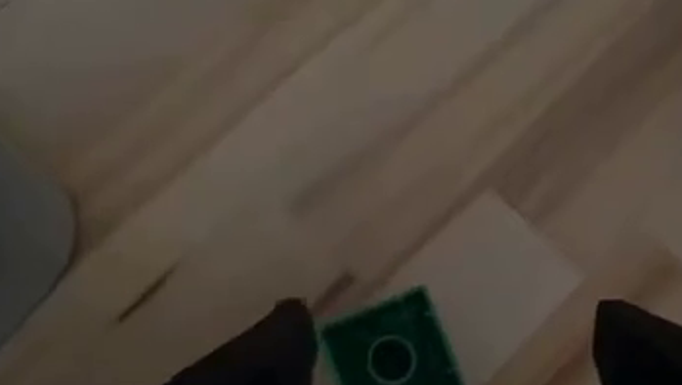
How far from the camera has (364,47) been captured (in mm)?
215

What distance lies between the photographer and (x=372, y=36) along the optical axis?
216mm

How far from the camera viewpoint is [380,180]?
202 mm

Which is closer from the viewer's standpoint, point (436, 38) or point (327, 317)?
point (327, 317)

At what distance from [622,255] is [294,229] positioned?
10.4 centimetres

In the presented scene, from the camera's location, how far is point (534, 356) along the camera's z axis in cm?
18.5

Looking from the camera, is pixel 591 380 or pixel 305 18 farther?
pixel 305 18

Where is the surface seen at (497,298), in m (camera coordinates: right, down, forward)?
(0.048, 0.033, 0.190)

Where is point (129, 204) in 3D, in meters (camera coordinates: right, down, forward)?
(-0.065, 0.004, 0.206)

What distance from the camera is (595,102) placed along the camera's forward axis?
0.204 metres

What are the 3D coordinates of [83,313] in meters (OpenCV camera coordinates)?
(-0.077, 0.037, 0.197)

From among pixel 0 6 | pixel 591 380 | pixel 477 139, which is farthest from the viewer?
pixel 0 6

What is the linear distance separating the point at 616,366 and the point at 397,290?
0.102 metres

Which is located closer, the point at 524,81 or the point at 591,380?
the point at 591,380

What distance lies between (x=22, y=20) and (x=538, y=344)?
19.9 centimetres

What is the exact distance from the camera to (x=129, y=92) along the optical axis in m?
0.216

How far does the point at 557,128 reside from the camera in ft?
0.666

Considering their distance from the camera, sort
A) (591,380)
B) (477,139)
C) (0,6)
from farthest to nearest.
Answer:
(0,6) > (477,139) > (591,380)

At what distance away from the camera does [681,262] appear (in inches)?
7.43

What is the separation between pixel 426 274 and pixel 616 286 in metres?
0.059

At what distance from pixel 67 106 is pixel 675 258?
0.660 ft

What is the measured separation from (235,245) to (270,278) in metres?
0.015

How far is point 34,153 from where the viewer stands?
0.212 meters
